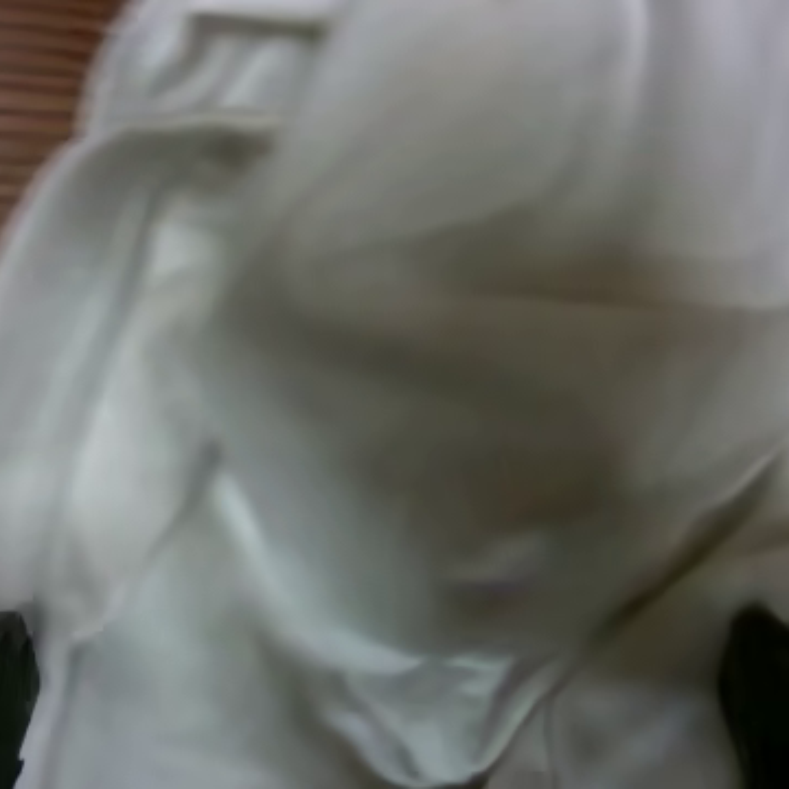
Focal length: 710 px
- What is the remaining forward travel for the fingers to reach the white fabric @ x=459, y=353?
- 30 millimeters.
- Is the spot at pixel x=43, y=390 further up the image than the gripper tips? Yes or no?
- Yes.
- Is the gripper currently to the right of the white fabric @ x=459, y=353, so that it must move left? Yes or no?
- No.
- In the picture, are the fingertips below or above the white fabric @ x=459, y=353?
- Below.
